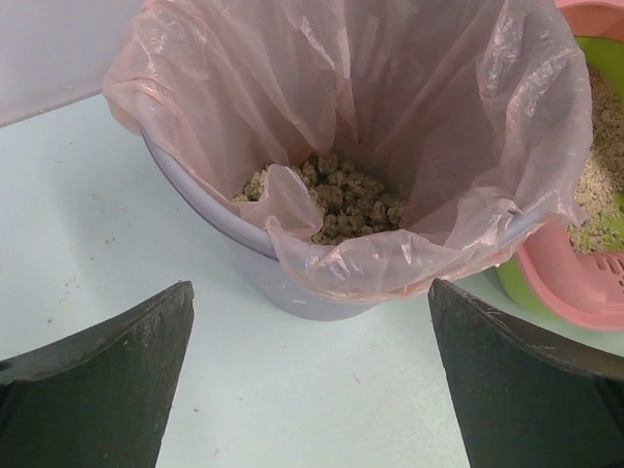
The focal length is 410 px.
distance between point (x=97, y=134) and point (x=89, y=24) (mm) = 123
point (x=97, y=134) or point (x=390, y=424) in front = point (x=390, y=424)
depth to point (x=403, y=85) (mm) = 342
